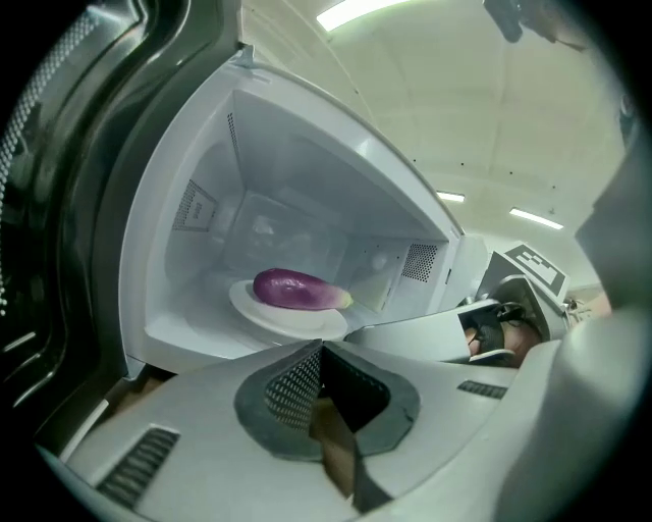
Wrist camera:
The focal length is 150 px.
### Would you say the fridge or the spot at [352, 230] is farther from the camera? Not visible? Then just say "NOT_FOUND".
NOT_FOUND

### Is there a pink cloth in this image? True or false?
False.

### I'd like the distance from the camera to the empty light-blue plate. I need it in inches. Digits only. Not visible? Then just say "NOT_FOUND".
NOT_FOUND

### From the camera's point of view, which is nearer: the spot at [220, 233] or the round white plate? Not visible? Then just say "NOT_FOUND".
round white plate

